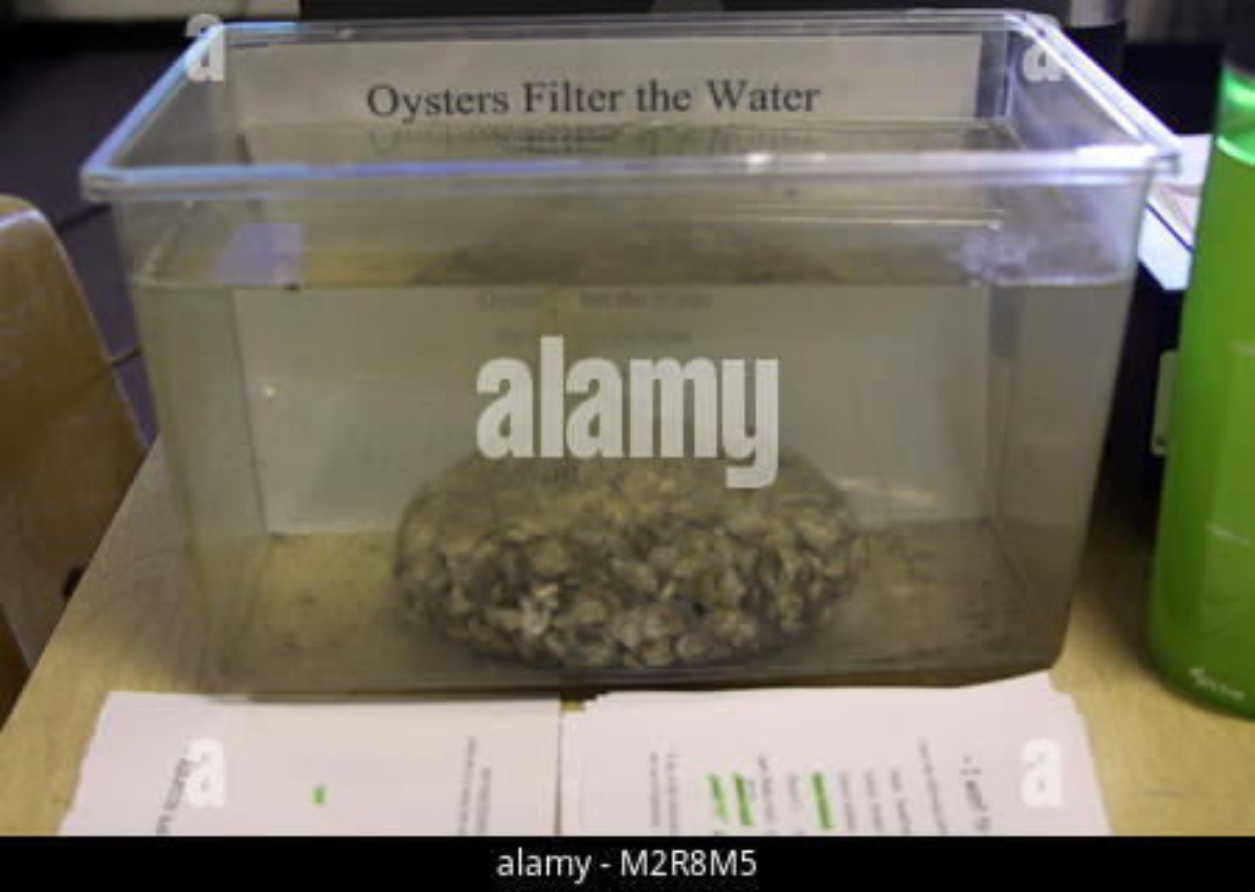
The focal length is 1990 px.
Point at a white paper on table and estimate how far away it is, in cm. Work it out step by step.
Position in the image: (832, 765)
Opposite edges: (564, 765), (1089, 759)
Size in the image = √((1089 - 564)² + (765 - 759)²) = 525 px
Real size ≈ 26.8 cm
Distance = focal length · real size / size in the image = 1990 · 26.8 / 525 = 101.6 cm
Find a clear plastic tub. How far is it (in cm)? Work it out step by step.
Position in the image: (628, 347)
Opposite edges: (151, 355), (1122, 321)
Size in the image = √((1122 - 151)² + (355 - 321)²) = 972 px
Real size ≈ 52.3 cm
Distance = focal length · real size / size in the image = 1990 · 52.3 / 972 = 107.1 cm
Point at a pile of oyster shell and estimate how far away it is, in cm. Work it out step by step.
Position in the image: (623, 561)
Opposite edges: (400, 556), (863, 561)
Size in the image = √((863 - 400)² + (561 - 556)²) = 463 px
Real size ≈ 24.4 cm
Distance = focal length · real size / size in the image = 1990 · 24.4 / 463 = 104.9 cm
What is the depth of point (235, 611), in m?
1.094
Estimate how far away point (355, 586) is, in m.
1.107
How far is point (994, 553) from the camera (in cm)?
113.6
